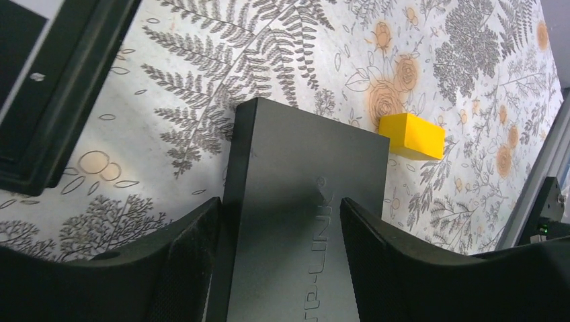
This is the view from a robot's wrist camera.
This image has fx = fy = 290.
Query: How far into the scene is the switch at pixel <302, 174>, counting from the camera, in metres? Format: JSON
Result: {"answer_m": 0.146}
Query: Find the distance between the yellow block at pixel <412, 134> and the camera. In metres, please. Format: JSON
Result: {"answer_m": 0.204}
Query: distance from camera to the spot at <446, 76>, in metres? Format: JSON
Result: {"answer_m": 0.273}
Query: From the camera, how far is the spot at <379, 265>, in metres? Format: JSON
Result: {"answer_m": 0.089}
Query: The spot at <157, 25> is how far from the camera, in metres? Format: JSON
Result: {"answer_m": 0.136}
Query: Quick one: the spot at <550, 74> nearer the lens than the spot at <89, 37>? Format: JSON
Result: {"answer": false}
